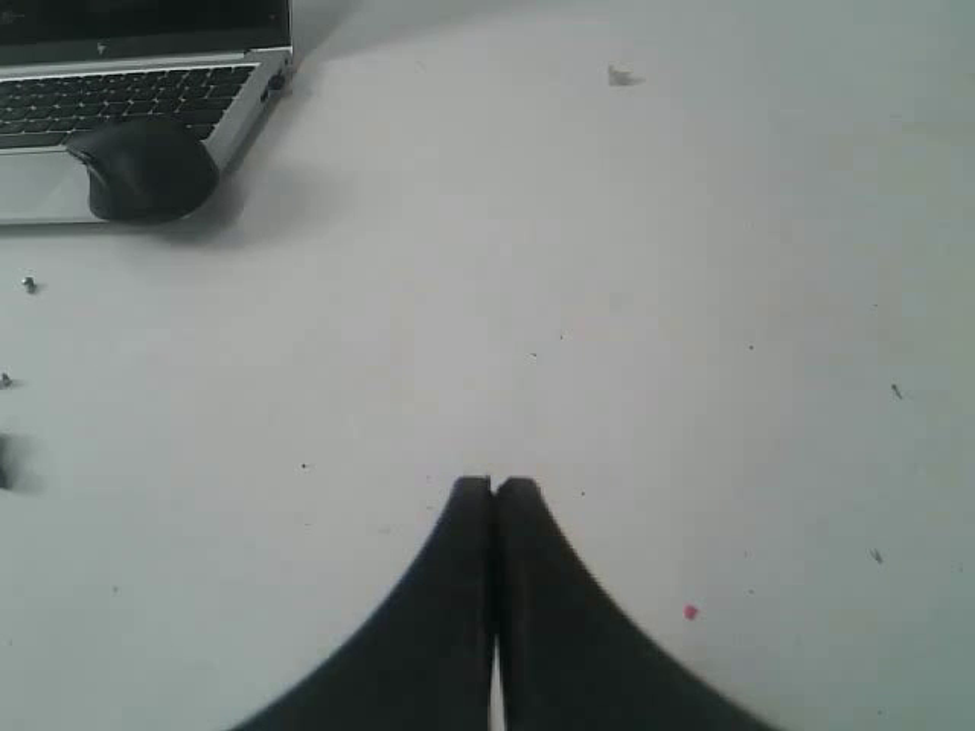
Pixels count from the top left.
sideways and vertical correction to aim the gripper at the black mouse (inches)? Just 6.7 inches to the left and 0.5 inches up.
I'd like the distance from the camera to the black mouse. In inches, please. The camera is 15.2 inches from the black mouse.
